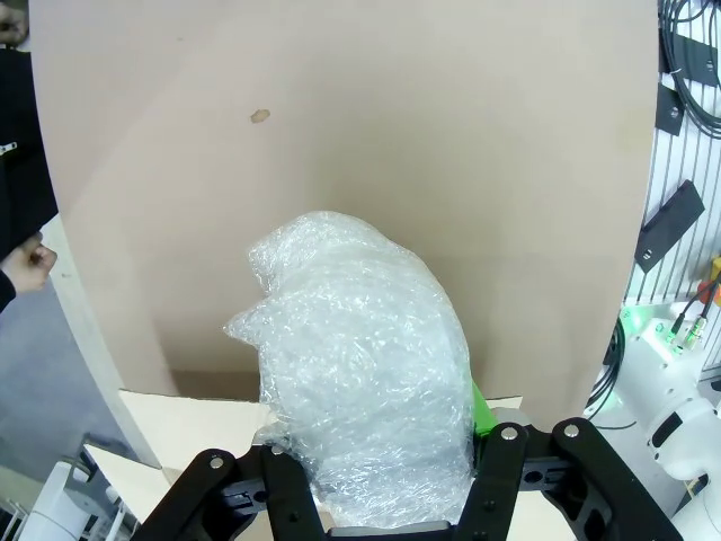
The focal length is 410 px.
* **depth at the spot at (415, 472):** 0.11 m
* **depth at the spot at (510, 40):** 0.27 m
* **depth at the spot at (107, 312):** 0.40 m
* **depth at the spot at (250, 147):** 0.32 m
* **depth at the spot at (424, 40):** 0.27 m
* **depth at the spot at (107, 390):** 1.74 m
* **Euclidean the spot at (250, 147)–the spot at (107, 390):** 1.97 m
